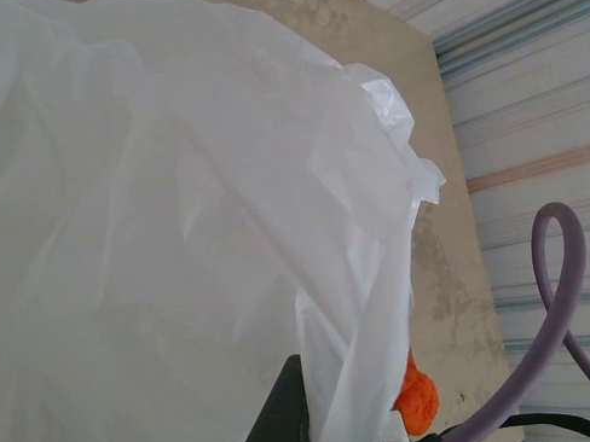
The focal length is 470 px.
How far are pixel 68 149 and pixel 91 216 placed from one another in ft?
0.14

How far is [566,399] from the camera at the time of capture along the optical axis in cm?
77.4

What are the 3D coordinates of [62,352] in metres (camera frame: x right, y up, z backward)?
(-0.121, -0.068, -0.247)

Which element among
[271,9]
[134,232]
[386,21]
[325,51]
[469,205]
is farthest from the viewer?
[469,205]

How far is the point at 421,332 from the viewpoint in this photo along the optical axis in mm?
593

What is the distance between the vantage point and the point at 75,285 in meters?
0.26

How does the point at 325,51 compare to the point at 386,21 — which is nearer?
the point at 325,51

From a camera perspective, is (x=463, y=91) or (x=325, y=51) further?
(x=463, y=91)

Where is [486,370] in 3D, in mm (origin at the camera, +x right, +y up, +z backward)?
(291, -226, -709)

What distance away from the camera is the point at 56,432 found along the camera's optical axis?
237mm

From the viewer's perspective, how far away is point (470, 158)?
0.86 m

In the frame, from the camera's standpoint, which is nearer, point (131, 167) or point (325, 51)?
point (131, 167)

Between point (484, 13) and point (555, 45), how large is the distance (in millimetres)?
127

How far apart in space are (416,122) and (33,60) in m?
0.56

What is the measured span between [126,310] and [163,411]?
5.8 centimetres

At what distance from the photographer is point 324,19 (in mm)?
589

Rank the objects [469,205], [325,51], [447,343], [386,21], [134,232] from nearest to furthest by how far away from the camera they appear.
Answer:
[134,232], [325,51], [447,343], [386,21], [469,205]

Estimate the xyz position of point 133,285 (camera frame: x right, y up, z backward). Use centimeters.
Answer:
(-9.1, -3.7, -26.9)

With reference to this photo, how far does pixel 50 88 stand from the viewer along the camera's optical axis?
26.8cm

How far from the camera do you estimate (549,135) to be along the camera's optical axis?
77.2 cm

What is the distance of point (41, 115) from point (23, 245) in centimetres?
7.4

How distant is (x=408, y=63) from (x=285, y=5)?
0.28 metres

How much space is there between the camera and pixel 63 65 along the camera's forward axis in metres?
0.27
